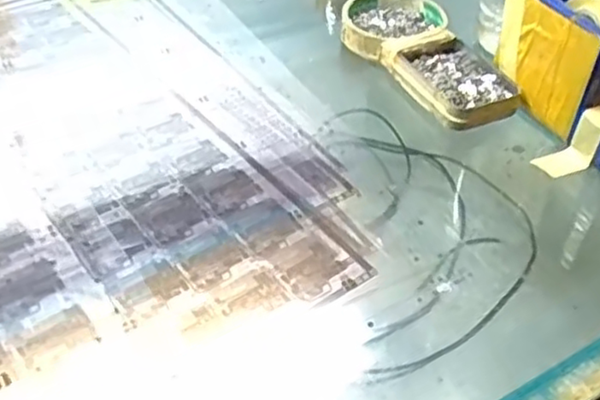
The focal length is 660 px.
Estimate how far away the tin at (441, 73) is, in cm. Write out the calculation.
Opposite edges: (399, 38), (501, 120)
Real size: about 9.5 cm
Size in pixels = sqrt((501 - 399)^2 + (120 - 38)^2) = 131 px
Distance = focal length * real size / size in pixels = 660 * 9.5 / 131 = 47.9 cm
